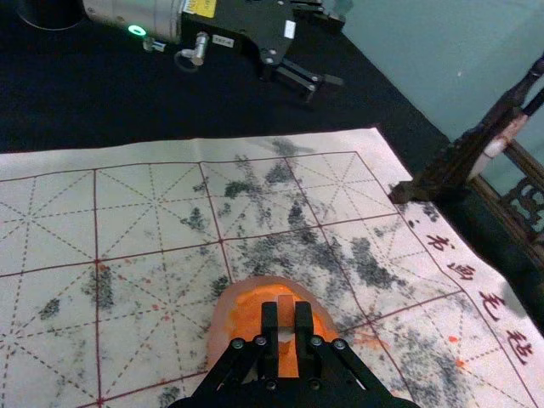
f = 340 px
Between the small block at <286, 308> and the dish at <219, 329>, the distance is 93 millimetres.
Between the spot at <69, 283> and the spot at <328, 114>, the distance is 364 millimetres.
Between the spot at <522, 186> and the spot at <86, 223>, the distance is 371 millimetres.
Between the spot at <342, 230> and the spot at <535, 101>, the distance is 185 millimetres.
